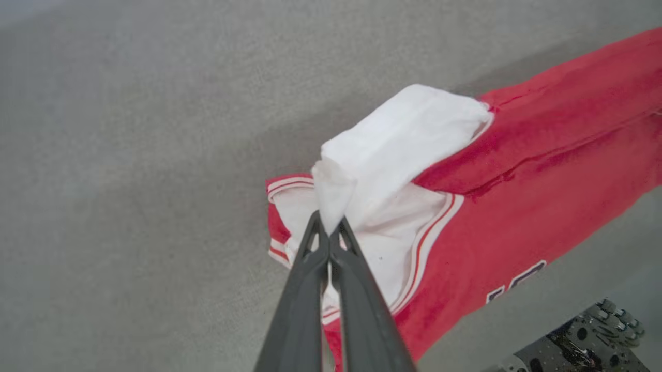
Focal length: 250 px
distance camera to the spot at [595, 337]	52.8 cm
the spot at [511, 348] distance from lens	24.9 cm
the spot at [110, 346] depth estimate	19.3 cm
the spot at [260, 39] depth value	22.4 cm
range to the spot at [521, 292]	24.4 cm
